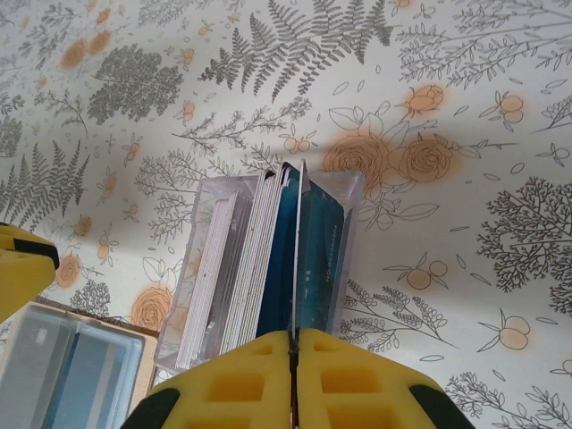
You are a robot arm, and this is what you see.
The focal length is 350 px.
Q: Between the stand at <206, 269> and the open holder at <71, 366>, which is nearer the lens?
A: the stand
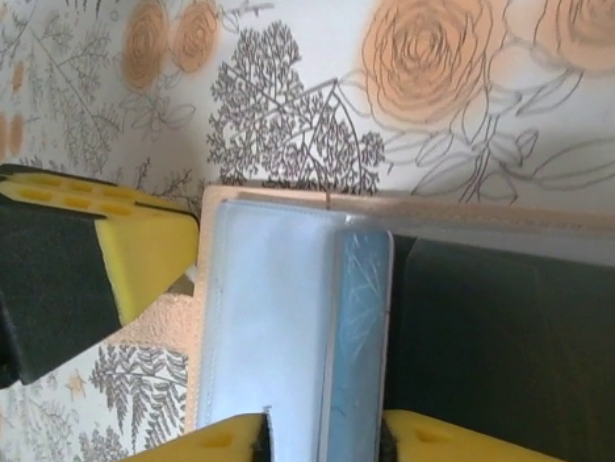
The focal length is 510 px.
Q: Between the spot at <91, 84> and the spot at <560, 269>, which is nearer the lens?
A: the spot at <560, 269>
